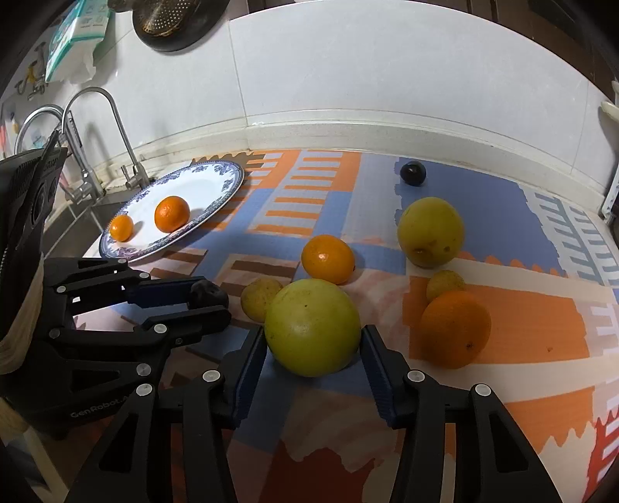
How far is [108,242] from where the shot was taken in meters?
0.22

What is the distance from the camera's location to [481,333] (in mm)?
92

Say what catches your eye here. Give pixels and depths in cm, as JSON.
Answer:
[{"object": "big yellow-green fruit", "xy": [312, 327], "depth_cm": 9.9}]

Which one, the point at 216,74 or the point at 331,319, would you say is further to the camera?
the point at 216,74

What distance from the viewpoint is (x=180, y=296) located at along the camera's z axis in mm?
143

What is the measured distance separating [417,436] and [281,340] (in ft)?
0.23

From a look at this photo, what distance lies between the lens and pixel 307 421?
0.10m

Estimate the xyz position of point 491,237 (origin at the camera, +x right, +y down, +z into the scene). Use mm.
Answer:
(168, -27, 177)

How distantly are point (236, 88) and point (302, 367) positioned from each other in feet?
1.33

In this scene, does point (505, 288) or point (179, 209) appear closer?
point (505, 288)

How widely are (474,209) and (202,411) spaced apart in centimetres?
27.4

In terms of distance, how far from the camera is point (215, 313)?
0.13 meters

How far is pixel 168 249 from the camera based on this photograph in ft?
0.69

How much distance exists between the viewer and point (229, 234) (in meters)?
0.21

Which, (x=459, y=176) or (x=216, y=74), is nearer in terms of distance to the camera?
(x=459, y=176)

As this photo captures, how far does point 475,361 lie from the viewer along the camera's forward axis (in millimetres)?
111

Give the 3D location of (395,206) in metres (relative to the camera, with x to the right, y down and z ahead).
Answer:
(0.080, -0.058, 0.216)

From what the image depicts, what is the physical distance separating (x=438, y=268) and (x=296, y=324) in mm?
120
